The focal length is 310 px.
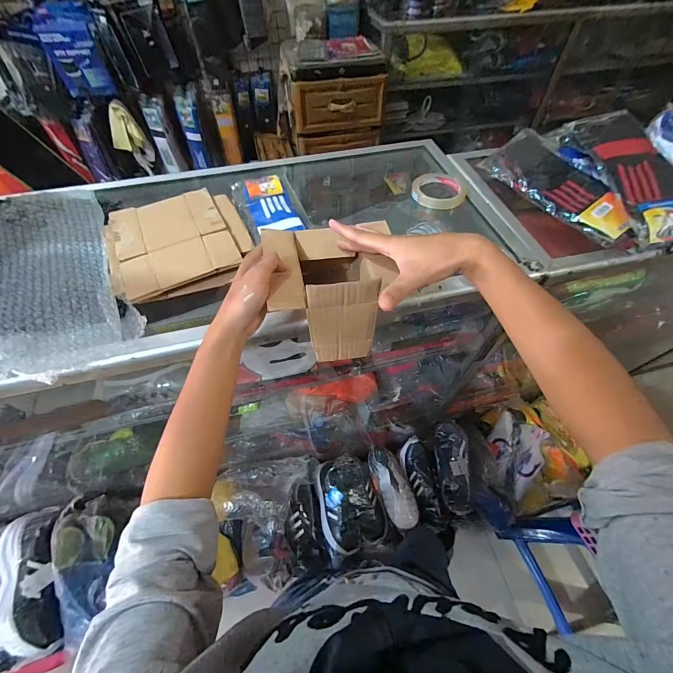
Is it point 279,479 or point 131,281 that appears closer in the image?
point 131,281

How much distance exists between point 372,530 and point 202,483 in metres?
0.809

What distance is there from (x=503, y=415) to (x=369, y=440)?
49.4 cm

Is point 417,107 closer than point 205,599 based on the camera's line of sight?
No

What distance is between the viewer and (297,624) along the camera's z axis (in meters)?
0.239

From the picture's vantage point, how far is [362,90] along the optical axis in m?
1.351

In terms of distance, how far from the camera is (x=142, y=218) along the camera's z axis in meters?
0.508

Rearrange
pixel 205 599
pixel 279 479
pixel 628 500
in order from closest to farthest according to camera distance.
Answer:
pixel 628 500
pixel 205 599
pixel 279 479

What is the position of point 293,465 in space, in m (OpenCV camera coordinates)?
(-0.128, 0.385, 0.932)

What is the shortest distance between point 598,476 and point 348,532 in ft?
2.813

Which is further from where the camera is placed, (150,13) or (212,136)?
(212,136)

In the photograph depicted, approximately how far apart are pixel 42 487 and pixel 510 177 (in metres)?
1.315

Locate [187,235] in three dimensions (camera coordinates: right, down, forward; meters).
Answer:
(-0.228, -0.154, 0.478)

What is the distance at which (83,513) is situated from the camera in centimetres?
77.4

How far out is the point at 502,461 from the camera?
1.060 metres

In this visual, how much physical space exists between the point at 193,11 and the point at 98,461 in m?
1.742

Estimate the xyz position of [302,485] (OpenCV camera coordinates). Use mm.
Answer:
(-106, 460, 963)

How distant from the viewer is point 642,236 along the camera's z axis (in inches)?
18.48

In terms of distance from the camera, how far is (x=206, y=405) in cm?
32.3

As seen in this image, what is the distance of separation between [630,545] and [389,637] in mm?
174

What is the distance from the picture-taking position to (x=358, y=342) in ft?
1.337

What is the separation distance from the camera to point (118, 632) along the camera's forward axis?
0.713 feet

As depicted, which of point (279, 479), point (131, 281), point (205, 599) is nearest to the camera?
point (205, 599)
